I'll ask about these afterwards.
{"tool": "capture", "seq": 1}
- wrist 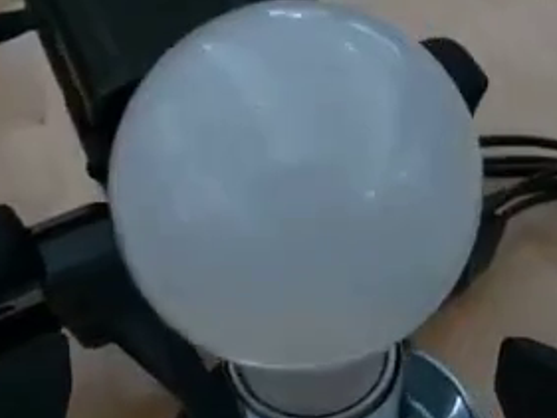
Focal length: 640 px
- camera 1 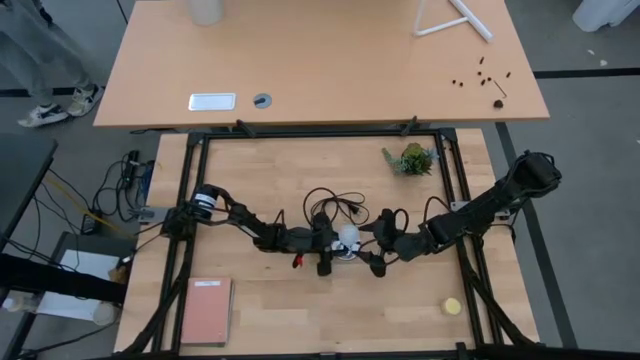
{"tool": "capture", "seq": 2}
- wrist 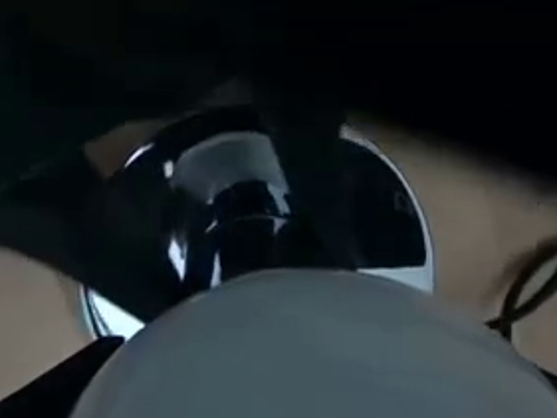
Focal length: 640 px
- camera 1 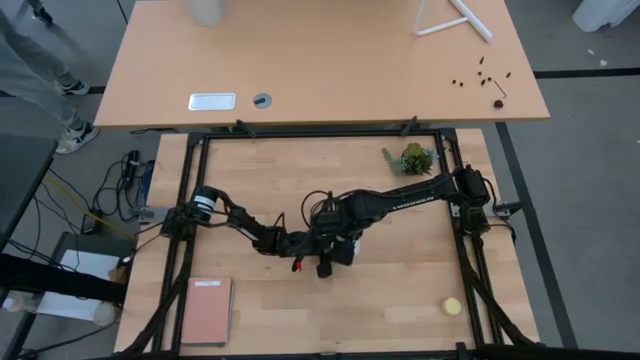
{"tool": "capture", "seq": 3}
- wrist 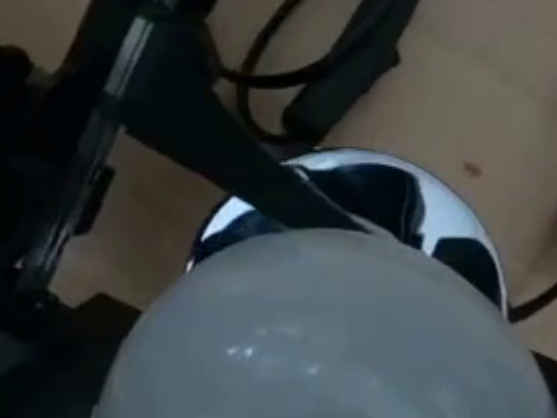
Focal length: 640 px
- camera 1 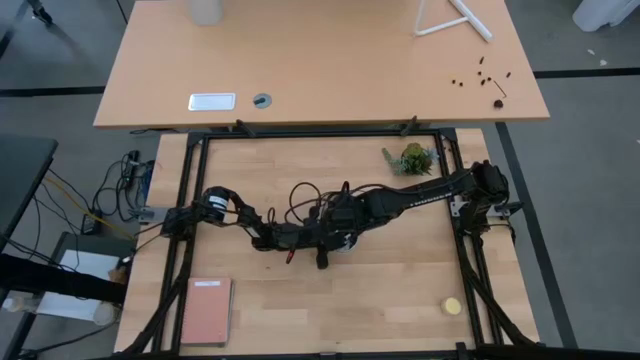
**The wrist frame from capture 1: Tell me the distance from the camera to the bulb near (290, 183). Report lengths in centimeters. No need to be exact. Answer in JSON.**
{"result_cm": 9}

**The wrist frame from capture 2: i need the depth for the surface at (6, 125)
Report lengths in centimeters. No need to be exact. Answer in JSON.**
{"result_cm": 6}

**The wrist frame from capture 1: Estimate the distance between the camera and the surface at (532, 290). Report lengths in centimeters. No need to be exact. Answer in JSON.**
{"result_cm": 25}

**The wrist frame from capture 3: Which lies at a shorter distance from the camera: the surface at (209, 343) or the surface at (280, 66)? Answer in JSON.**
{"result": "surface at (209, 343)"}

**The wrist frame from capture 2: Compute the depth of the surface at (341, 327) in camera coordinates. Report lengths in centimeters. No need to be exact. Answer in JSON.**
{"result_cm": 6}

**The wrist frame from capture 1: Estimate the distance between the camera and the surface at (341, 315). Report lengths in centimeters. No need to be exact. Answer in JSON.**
{"result_cm": 9}

